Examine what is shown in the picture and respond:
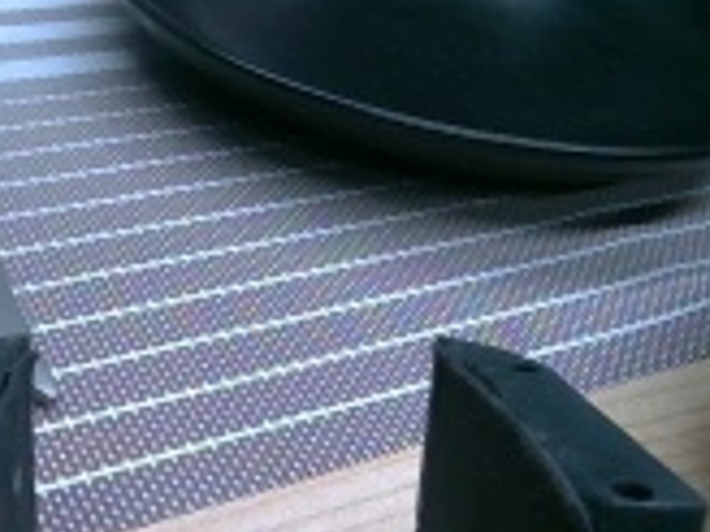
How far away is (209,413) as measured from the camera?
6.63 inches

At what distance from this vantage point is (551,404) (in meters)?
0.088

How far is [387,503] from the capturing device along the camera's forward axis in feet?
0.532

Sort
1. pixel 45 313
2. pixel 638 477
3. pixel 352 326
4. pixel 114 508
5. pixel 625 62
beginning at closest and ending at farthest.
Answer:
1. pixel 638 477
2. pixel 114 508
3. pixel 45 313
4. pixel 352 326
5. pixel 625 62

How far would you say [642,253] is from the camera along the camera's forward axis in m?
0.248

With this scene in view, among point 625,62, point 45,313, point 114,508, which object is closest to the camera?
point 114,508

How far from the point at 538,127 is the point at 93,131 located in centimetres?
11.9

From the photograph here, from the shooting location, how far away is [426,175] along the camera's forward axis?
10.04 inches

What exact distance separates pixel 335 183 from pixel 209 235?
0.140 ft

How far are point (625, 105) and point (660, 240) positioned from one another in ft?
0.178

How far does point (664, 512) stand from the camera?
7.3 centimetres

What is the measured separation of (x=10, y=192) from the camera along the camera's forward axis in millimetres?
208

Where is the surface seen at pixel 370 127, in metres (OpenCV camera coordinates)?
(0.002, -0.031, 0.220)

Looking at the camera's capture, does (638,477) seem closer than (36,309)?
Yes

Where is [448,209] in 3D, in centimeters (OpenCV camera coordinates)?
(2.1, -1.3, 24.4)

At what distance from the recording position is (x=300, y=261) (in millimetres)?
213

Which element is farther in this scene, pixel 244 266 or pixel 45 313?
pixel 244 266

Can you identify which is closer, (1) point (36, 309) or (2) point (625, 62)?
(1) point (36, 309)

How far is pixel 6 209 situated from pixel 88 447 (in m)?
0.073

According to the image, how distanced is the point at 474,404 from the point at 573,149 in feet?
0.449

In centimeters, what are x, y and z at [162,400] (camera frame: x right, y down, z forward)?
(-3.5, 2.4, 16.8)

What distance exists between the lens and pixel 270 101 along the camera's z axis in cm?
22.8
